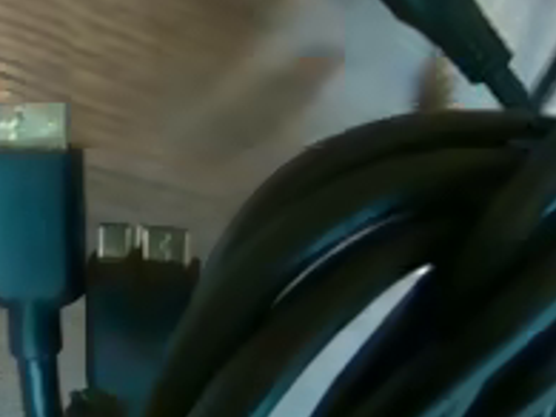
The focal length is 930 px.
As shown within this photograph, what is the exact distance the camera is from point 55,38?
0.185 m

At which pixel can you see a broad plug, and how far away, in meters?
(21, 198), 0.133 meters

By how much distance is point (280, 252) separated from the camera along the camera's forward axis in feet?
0.301

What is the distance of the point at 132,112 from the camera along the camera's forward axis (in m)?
0.201

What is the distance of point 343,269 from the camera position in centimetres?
9.3

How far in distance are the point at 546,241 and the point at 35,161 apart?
0.234ft

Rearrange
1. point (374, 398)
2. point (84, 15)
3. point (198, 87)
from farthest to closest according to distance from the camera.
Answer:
point (198, 87) → point (84, 15) → point (374, 398)

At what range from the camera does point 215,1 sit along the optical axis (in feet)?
0.658

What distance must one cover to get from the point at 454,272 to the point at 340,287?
0.041ft

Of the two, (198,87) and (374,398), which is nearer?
(374,398)

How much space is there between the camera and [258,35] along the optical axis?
21.0 centimetres

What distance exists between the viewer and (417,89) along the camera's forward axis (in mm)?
240

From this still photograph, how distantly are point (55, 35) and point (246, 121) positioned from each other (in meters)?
0.052

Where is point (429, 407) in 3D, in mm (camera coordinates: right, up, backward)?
(15, -19, -96)

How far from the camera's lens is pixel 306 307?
0.296 feet

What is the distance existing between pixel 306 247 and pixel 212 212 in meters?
0.131

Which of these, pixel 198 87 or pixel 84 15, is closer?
pixel 84 15

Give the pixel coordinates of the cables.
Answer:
[477, 347]

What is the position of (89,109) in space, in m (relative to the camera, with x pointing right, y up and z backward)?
(-0.041, 0.021, -0.195)
